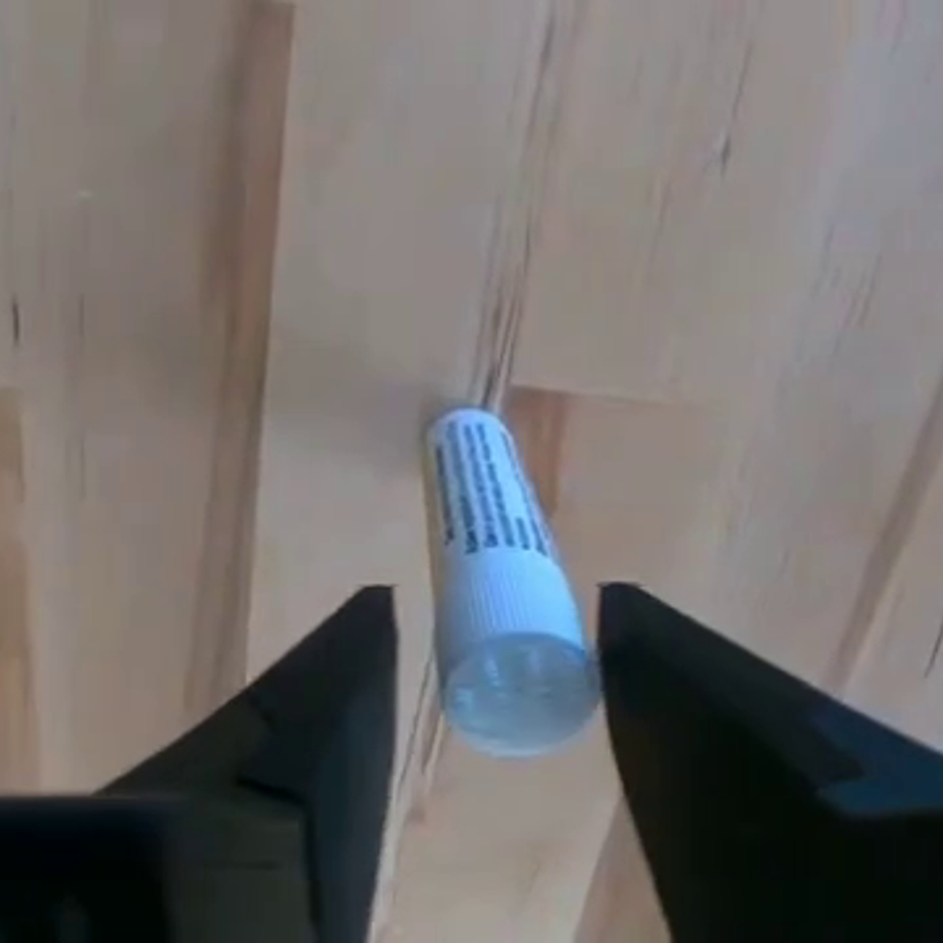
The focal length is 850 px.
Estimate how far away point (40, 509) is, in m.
0.164
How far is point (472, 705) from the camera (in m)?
0.094
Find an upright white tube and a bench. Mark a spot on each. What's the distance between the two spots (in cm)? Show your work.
Upright white tube: at (499, 577), depth ≈ 10.3 cm
Bench: at (834, 263), depth ≈ 15.0 cm
Difference in the image plane ≈ 8.1 cm
Depth difference = 15.0 - 10.3 = 4.7 cm
Distance = √(difference in the image plane² + depth difference²) = √(8.1² + 4.7²) = 9.4 cm
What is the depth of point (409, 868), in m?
0.208
